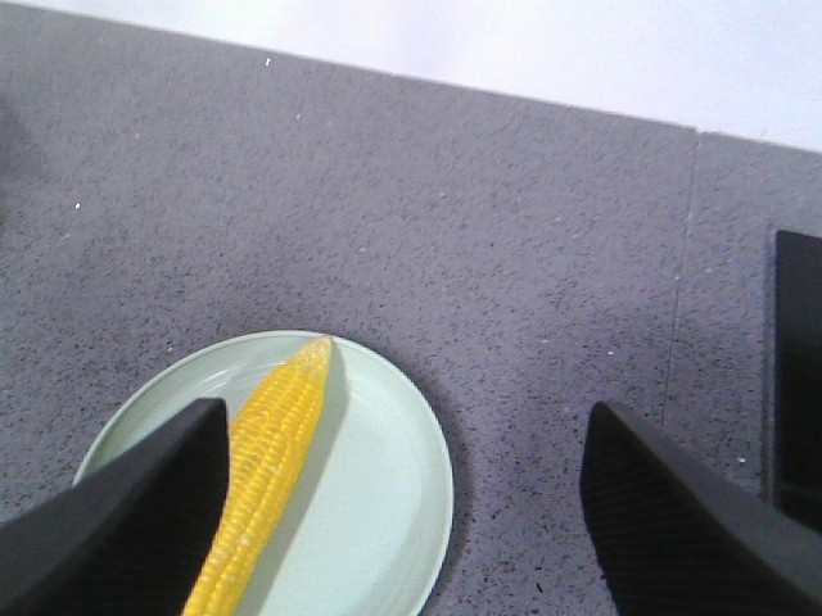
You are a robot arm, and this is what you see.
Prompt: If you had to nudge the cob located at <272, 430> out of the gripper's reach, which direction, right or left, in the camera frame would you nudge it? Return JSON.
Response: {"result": "left"}

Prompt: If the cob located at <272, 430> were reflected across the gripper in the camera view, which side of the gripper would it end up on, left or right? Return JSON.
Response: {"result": "right"}

